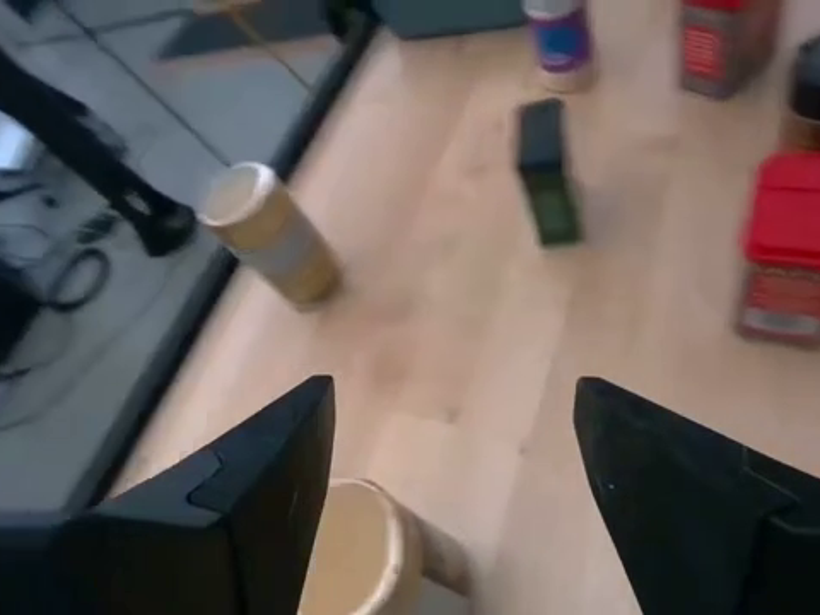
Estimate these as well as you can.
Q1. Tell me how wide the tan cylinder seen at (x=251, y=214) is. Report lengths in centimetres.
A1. roughly 5.3 cm

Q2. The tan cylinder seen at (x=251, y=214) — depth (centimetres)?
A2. roughly 36.6 cm

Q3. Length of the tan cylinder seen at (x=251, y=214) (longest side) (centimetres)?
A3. roughly 11.8 cm

